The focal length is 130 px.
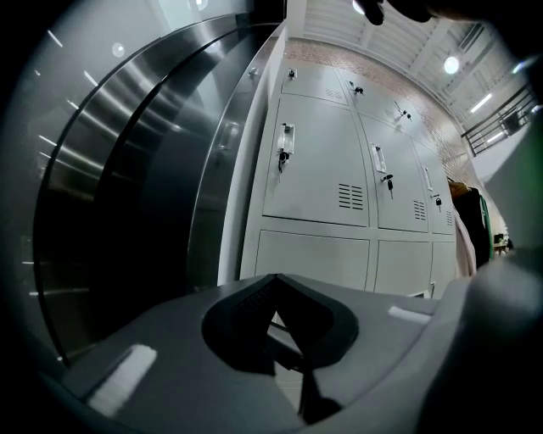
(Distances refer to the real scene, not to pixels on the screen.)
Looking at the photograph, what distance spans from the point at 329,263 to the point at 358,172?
0.24m

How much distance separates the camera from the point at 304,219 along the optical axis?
0.885 feet

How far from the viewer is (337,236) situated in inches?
10.33

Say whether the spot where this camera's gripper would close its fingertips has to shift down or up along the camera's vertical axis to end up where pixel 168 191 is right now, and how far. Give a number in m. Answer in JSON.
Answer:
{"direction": "up", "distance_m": 0.076}

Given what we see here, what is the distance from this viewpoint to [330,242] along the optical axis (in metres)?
0.26

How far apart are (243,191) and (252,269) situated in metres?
0.16

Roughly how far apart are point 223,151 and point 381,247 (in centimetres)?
38.2

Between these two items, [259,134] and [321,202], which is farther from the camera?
[259,134]

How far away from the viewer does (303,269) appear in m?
0.25

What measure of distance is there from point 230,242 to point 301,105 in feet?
1.50

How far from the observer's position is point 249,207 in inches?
10.71

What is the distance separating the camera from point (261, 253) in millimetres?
257

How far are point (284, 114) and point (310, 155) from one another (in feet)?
0.54

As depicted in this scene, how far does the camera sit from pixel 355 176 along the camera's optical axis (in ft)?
0.95

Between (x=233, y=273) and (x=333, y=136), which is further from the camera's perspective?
(x=333, y=136)

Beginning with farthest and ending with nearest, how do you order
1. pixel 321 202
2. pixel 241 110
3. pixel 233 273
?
1. pixel 321 202
2. pixel 233 273
3. pixel 241 110

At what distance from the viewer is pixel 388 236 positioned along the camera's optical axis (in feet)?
0.85

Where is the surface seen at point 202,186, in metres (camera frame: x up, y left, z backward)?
(0.026, 0.065, -0.109)

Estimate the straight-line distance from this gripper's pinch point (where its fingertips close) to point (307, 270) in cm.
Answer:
16.7

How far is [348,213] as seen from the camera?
27.2 cm

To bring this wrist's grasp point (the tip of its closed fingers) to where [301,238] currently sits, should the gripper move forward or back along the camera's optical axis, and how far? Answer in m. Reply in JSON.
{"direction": "forward", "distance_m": 0.152}

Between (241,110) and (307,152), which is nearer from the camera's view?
(241,110)

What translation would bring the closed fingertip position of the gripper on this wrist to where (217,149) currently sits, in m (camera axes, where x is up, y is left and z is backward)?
(0.126, 0.067, -0.015)

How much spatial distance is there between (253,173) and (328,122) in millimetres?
285

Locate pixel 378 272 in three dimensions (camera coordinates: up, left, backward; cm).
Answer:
(-14.0, -26.1, -24.5)

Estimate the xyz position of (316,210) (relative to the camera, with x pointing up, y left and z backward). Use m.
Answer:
(0.010, -0.097, -0.273)

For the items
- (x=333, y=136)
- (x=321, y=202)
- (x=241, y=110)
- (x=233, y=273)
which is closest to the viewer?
(x=241, y=110)
